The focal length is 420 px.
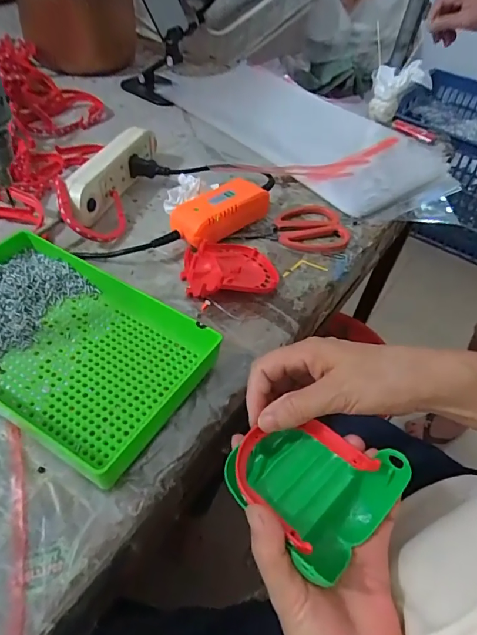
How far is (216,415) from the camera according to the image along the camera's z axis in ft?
1.177

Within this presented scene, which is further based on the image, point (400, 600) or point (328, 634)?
point (400, 600)

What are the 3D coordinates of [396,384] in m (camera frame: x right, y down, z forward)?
(0.101, 0.042, 0.269)

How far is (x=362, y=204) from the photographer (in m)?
0.561

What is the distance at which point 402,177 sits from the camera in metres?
0.614

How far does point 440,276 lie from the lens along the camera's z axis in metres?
1.756

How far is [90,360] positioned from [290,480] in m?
0.193

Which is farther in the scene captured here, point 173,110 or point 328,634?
point 173,110

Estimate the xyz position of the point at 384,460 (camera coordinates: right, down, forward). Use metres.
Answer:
(0.093, 0.092, 0.270)

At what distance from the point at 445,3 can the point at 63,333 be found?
690mm

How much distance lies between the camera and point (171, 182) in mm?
576

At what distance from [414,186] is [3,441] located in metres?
0.590

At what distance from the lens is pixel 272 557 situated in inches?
9.40

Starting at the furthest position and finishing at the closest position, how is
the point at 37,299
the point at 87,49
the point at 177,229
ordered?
the point at 87,49 → the point at 177,229 → the point at 37,299

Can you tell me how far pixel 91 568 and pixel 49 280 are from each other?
0.827ft

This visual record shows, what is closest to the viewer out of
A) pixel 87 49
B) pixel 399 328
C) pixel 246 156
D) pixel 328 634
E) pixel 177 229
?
pixel 328 634

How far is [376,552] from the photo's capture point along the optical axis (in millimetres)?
276

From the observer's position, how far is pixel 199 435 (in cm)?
34.7

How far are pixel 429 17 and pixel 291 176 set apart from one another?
0.317 m

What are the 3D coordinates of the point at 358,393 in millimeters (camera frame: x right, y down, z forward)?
(77, 49, 272)

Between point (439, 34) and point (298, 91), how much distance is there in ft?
0.828

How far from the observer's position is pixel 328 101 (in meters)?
0.794
